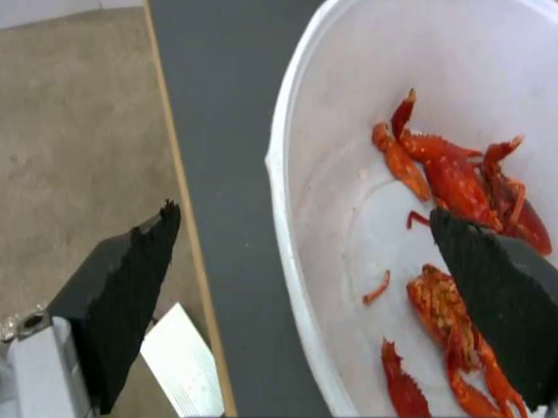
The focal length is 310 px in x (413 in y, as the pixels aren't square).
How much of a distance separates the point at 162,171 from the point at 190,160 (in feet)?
2.875

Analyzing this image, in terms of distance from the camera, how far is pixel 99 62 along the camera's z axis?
1148mm

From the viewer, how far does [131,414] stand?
765 millimetres

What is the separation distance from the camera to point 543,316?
0.075m

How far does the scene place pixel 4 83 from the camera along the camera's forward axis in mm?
1072

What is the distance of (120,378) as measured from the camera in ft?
0.265

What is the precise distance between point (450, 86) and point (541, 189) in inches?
3.15

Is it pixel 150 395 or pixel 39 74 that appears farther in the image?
pixel 39 74

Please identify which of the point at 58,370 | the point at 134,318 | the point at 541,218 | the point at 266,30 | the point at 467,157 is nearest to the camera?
the point at 58,370

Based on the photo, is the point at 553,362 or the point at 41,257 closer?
the point at 553,362

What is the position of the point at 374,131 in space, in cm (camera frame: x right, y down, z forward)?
(7.2, -4.4, 23.2)

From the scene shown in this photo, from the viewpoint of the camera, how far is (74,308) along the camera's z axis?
2.76 inches

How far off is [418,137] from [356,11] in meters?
0.104

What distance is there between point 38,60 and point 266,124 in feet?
4.187

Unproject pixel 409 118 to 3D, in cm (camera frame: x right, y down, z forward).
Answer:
(9.7, -5.0, 22.8)

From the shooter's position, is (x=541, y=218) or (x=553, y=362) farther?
(x=541, y=218)

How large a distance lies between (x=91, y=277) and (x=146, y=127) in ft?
3.624

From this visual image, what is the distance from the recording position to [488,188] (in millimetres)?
217

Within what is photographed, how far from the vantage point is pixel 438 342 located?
0.181 meters

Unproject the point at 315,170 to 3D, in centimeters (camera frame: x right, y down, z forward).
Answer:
(2.5, -2.0, 21.2)

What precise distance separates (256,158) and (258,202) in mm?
27

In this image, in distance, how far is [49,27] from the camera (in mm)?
1172

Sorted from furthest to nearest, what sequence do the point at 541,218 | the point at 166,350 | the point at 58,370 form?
1. the point at 166,350
2. the point at 541,218
3. the point at 58,370
